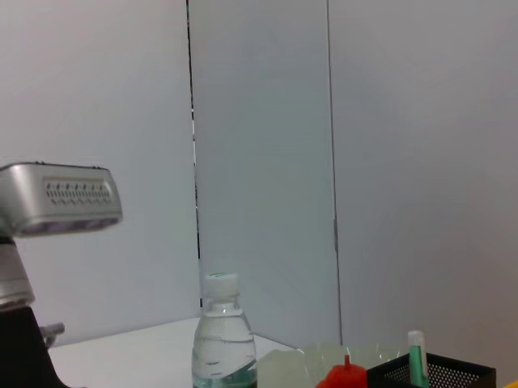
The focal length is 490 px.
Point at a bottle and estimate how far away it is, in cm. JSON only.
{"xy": [219, 339], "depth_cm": 45.2}
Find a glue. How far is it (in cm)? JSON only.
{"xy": [415, 353], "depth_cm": 42.0}
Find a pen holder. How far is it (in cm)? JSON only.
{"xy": [441, 374], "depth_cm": 42.1}
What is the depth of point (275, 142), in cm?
82.2
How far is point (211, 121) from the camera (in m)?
0.983
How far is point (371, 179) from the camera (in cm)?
65.8
